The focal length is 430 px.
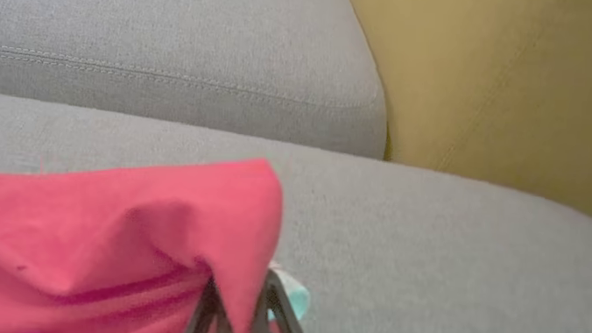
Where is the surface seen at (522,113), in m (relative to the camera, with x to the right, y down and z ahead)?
(0.205, -0.045, 0.440)

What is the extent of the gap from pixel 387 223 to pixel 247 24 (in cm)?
30.9

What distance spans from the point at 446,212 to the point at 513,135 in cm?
17.6

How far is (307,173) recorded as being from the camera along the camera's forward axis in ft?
1.004

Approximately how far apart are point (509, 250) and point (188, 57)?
33.0 cm

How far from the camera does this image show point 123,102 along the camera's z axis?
0.423 meters

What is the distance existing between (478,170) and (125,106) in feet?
1.188

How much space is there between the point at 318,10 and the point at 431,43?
16.1cm

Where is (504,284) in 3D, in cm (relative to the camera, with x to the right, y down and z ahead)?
(12.7, 7.2, 27.3)

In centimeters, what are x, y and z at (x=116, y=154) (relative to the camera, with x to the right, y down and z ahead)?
(-11.0, -0.8, 26.0)

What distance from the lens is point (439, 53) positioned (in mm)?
500

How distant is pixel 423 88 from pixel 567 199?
195mm

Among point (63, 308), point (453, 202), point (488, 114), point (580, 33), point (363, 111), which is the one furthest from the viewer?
point (363, 111)

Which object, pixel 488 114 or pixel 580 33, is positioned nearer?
pixel 580 33

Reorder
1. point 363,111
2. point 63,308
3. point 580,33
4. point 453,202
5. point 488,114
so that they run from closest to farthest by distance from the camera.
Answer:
point 63,308, point 453,202, point 580,33, point 488,114, point 363,111

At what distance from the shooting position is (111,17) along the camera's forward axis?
0.445m

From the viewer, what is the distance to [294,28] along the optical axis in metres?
0.538

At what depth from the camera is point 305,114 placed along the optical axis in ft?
1.552

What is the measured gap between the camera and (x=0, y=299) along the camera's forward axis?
5.32 inches

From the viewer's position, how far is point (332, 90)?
1.611ft

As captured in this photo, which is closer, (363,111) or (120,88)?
(120,88)

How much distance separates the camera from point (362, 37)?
61.7 cm

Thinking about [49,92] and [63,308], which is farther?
[49,92]
